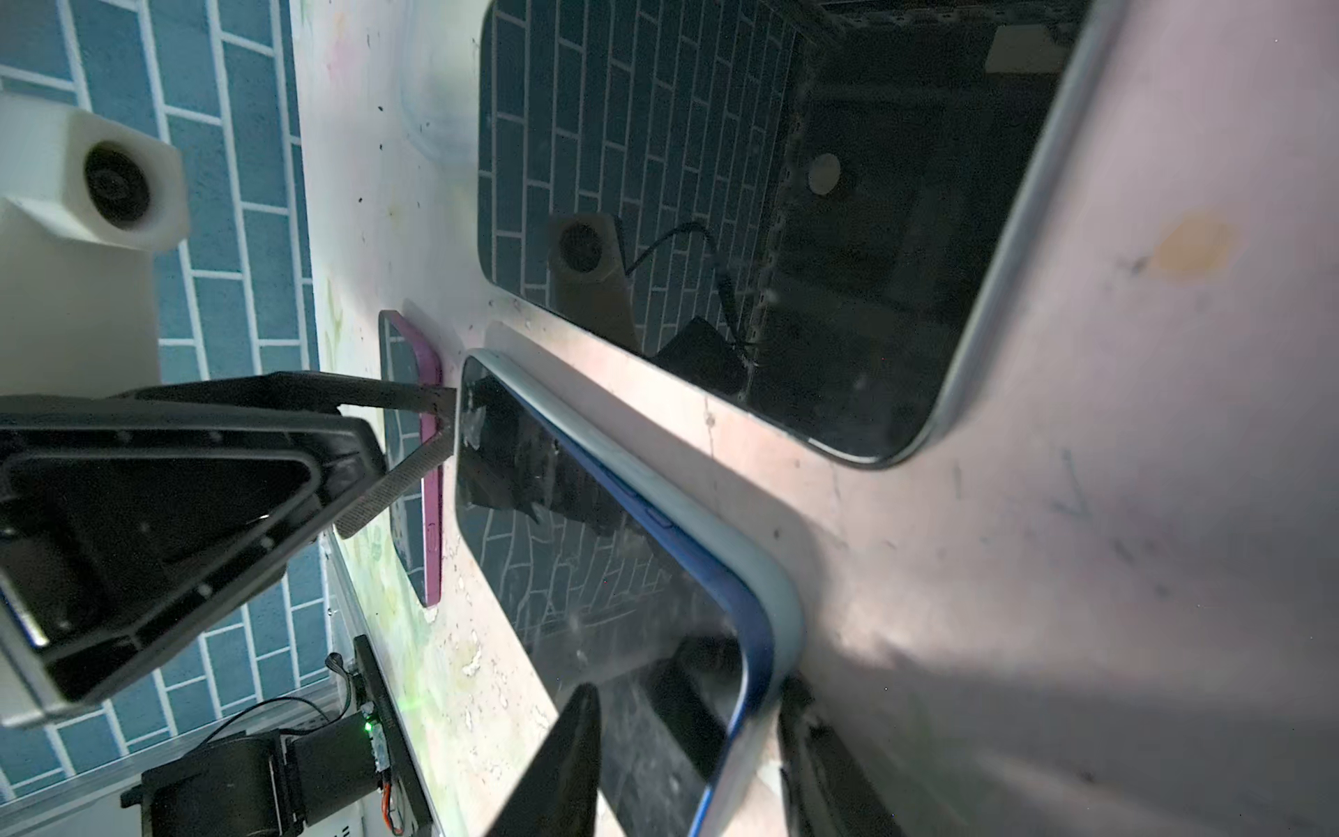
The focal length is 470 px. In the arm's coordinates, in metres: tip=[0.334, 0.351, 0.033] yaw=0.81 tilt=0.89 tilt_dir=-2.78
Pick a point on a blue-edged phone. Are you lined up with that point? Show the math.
Blue-edged phone: at (648, 605)
Going straight down, the gripper lands at: (687, 700)
Offset right in the picture ≈ -0.012 m
Offset up in the picture ≈ 0.015 m
Picture right, in the arm's axes = (cos(yaw), sin(yaw)) = (cos(0.81), sin(0.81)) = (0.689, 0.724)
Picture up, in the arm's axes = (-sin(yaw), cos(yaw)) = (-0.724, 0.689)
Move = offset right × picture right + offset up × picture up = -0.012 × (0.689, 0.724) + 0.015 × (-0.724, 0.689) = (-0.019, 0.002) m
New position = tip + move = (0.334, 0.351) + (-0.019, 0.002) = (0.315, 0.353) m
Distance to move = √((-0.019)² + 0.002²) = 0.019 m
Lined up (within 0.02 m)? 0.019 < 0.02, so yes
